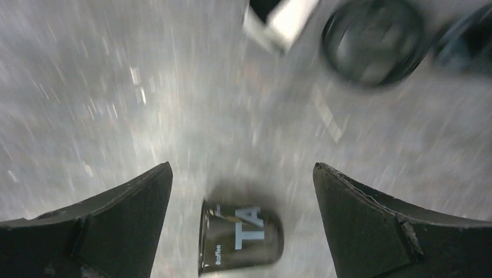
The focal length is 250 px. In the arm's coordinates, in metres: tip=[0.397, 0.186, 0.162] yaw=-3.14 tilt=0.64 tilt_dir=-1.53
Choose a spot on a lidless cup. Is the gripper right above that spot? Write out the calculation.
Lidless cup: at (241, 231)
Going straight down, the gripper lands at: (247, 120)
Offset right in the picture ≈ -0.004 m
Offset up in the picture ≈ -0.114 m
Picture right, in the arm's axes = (cos(yaw), sin(yaw)) = (cos(-3.14), sin(-3.14)) = (-1.000, -0.002)
Picture up, in the arm's axes = (-sin(yaw), cos(yaw)) = (0.002, -1.000)
Move = offset right × picture right + offset up × picture up = -0.004 × (-1.000, -0.002) + (-0.114) × (0.002, -1.000) = (0.004, 0.114) m
Target = tip + move = (0.397, 0.186) + (0.004, 0.114) = (0.401, 0.300) m
Distance to move = √(0.004² + 0.114²) = 0.114 m
Lined up (within 0.02 m)? 0.114 ≥ 0.02, so no
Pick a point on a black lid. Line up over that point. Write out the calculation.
Black lid: at (373, 39)
Going straight down, the gripper lands at: (247, 120)
Offset right in the picture ≈ 0.128 m
Offset up in the picture ≈ 0.090 m
Picture right, in the arm's axes = (cos(yaw), sin(yaw)) = (cos(-3.14), sin(-3.14)) = (-1.000, -0.002)
Picture up, in the arm's axes = (-sin(yaw), cos(yaw)) = (0.002, -1.000)
Move = offset right × picture right + offset up × picture up = 0.128 × (-1.000, -0.002) + 0.090 × (0.002, -1.000) = (-0.128, -0.090) m
Target = tip + move = (0.397, 0.186) + (-0.128, -0.090) = (0.269, 0.096) m
Distance to move = √((-0.128)² + (-0.090)²) = 0.156 m
Already lined up (within 0.02 m)? 0.156 ≥ 0.02, so no
